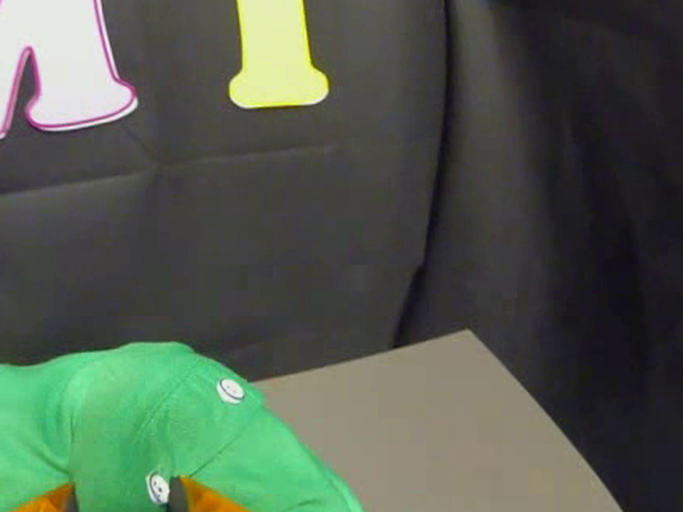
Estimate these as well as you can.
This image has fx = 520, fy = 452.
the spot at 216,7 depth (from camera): 65 cm.
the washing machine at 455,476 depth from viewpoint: 29 cm.
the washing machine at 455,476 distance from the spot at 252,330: 67 cm.
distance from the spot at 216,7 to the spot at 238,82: 13 cm.
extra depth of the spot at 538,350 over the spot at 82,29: 40 cm.
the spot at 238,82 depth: 71 cm.
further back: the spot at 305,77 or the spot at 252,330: The spot at 252,330.
